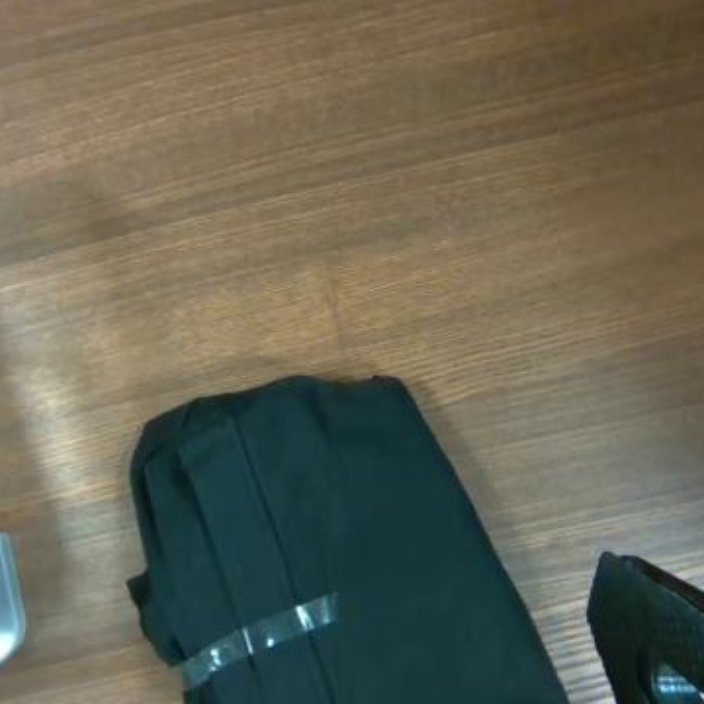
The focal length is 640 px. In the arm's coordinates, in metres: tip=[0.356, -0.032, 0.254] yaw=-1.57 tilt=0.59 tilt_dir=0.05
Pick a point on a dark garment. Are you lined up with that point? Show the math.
Dark garment: pixel (300, 497)
Where the gripper would land: (318, 491)
Error right in the picture: about -0.009 m
Error up in the picture: about -0.003 m
Picture right, in the arm's axes = (cos(yaw), sin(yaw)) = (cos(-1.57), sin(-1.57)) = (0.001, -1.000)
Picture up, in the arm's axes = (-sin(yaw), cos(yaw)) = (1.000, 0.001)
Move = error right * picture right + error up * picture up = -0.009 * (0.001, -1.000) + (-0.003) * (1.000, 0.001) = (-0.003, 0.009) m
New position = tip + move = (0.356, -0.032) + (-0.003, 0.009) = (0.353, -0.023) m
Length of the move = sqrt((-0.003)^2 + 0.009^2) = 0.009 m
Lined up (within 0.02 m)? 0.009 < 0.02, so yes
